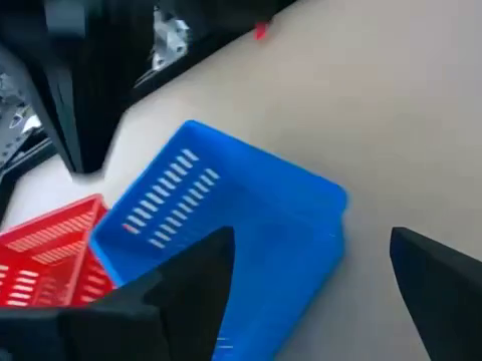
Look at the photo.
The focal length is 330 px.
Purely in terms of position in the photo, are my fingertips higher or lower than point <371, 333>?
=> Higher
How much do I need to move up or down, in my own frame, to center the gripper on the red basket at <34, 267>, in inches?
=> 5.0 inches down
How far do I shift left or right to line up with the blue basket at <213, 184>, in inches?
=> 2.7 inches to the left
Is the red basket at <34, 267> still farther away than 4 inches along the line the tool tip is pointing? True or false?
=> True
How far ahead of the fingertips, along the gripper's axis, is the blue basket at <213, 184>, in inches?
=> 6.2 inches
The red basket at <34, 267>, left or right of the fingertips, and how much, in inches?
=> 9.9 inches to the left
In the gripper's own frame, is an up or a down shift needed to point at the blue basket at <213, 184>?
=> Down
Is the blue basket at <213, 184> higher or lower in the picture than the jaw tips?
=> Higher
